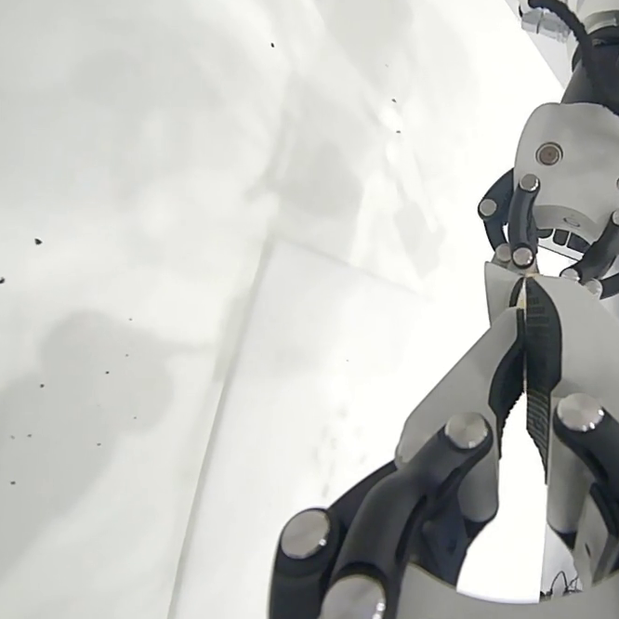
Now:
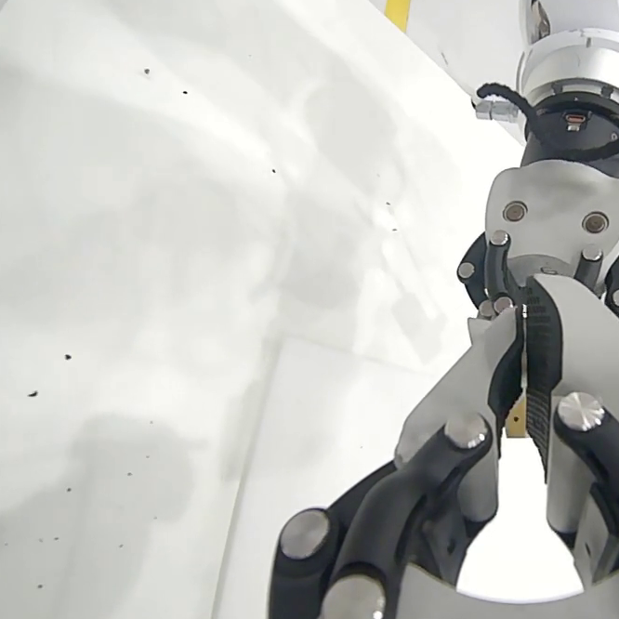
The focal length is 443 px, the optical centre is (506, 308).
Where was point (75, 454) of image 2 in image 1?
[51, 349]
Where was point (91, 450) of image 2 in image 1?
[68, 346]
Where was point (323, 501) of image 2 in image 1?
[307, 410]
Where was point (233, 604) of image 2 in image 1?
[215, 503]
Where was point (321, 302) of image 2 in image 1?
[316, 205]
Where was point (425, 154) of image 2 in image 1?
[439, 48]
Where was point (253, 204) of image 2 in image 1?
[249, 82]
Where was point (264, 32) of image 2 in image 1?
out of view
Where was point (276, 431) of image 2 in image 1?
[263, 338]
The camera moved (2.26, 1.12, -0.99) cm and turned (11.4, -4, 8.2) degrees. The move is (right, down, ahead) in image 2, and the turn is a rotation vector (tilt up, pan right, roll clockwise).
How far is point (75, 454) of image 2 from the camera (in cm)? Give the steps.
In image 1: (51, 349)
Lens distortion: too large to triangulate
Depth: about 17.9 cm
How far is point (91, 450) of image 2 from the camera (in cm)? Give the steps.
In image 1: (68, 346)
Lens distortion: too large to triangulate
Depth: about 18.4 cm
